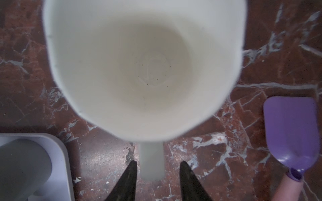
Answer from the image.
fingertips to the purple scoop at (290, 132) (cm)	18.2
